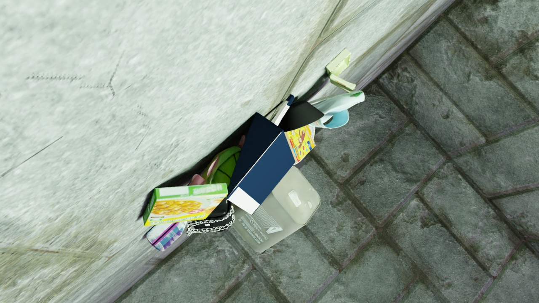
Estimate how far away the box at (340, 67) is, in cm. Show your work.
Edges: (342, 50), (349, 92)
Real span: about 11.0 cm
Span in the image = sqrt((349 - 342)^2 + (92 - 50)^2) = 43 px
Focal length: about 390 px
Distance from the camera = focal length * real span / span in the image = 390 * 11.0 / 43 = 99.8 cm
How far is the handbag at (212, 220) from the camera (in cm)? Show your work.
Edges: (187, 235), (232, 206)
Real span: about 15.1 cm
Span in the image = sqrt((232 - 187)^2 + (235 - 206)^2) = 54 px
Distance from the camera = focal length * real span / span in the image = 390 * 15.1 / 54 = 109.1 cm
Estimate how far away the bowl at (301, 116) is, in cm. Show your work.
Edges: (278, 126), (317, 108)
Real span: about 10.7 cm
Span in the image = sqrt((317 - 278)^2 + (126 - 108)^2) = 43 px
Distance from the camera = focal length * real span / span in the image = 390 * 10.7 / 43 = 97.0 cm
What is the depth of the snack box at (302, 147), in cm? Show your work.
Edges: (285, 131), (295, 164)
Real span: about 9.4 cm
Span in the image = sqrt((295 - 285)^2 + (164 - 131)^2) = 34 px
Distance from the camera = focal length * real span / span in the image = 390 * 9.4 / 34 = 107.8 cm
